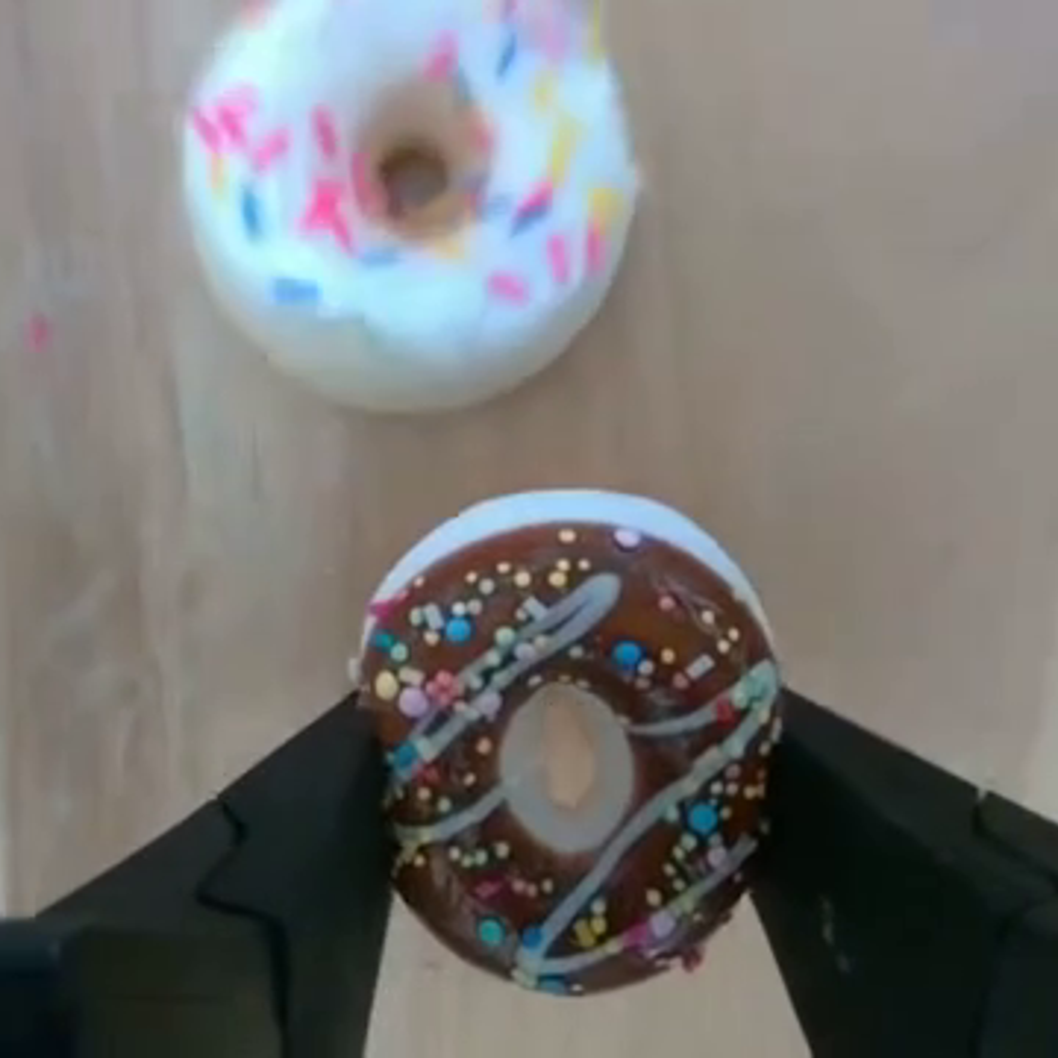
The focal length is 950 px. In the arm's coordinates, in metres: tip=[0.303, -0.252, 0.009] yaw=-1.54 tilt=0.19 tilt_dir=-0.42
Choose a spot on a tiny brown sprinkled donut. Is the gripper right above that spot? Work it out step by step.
Tiny brown sprinkled donut: pixel (565, 747)
Spot straight below the gripper: (554, 704)
Offset right in the picture: about -0.003 m
Offset up in the picture: about 0.004 m
Picture right, in the arm's axes = (cos(yaw), sin(yaw)) = (cos(-1.54), sin(-1.54)) = (0.031, -1.000)
Picture up, in the arm's axes = (-sin(yaw), cos(yaw)) = (1.000, 0.031)
Move = offset right * picture right + offset up * picture up = -0.003 * (0.031, -1.000) + 0.004 * (1.000, 0.031) = (0.004, 0.003) m
New position = tip + move = (0.303, -0.252) + (0.004, 0.003) = (0.307, -0.249) m
Distance to move = sqrt(0.004^2 + 0.003^2) = 0.005 m
Lined up (within 0.02 m)? 0.005 < 0.02, so yes
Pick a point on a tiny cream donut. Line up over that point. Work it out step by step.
Tiny cream donut: pixel (409, 177)
Spot straight below the gripper: (554, 704)
Offset right in the picture: about -0.016 m
Offset up in the picture: about 0.059 m
Picture right, in the arm's axes = (cos(yaw), sin(yaw)) = (cos(-1.54), sin(-1.54)) = (0.031, -1.000)
Picture up, in the arm's axes = (-sin(yaw), cos(yaw)) = (1.000, 0.031)
Move = offset right * picture right + offset up * picture up = -0.016 * (0.031, -1.000) + 0.059 * (1.000, 0.031) = (0.059, 0.018) m
New position = tip + move = (0.303, -0.252) + (0.059, 0.018) = (0.362, -0.234) m
Distance to move = sqrt(0.059^2 + 0.018^2) = 0.062 m
Lined up already (within 0.02 m)? 0.062 >= 0.02, so no
